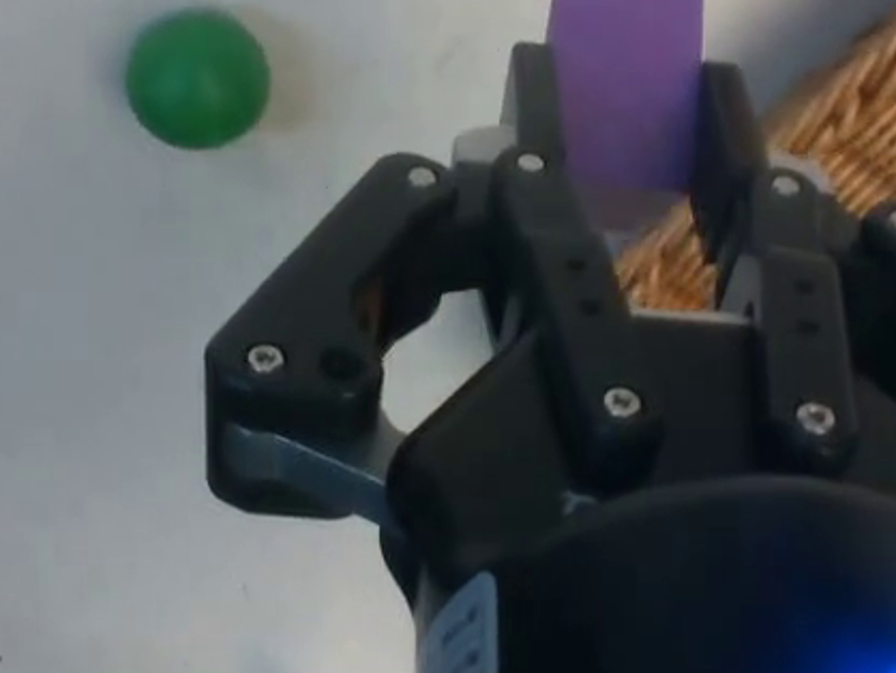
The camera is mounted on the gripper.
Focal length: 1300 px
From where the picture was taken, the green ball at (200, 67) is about 39 centimetres away.
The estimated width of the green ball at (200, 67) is 4 centimetres.
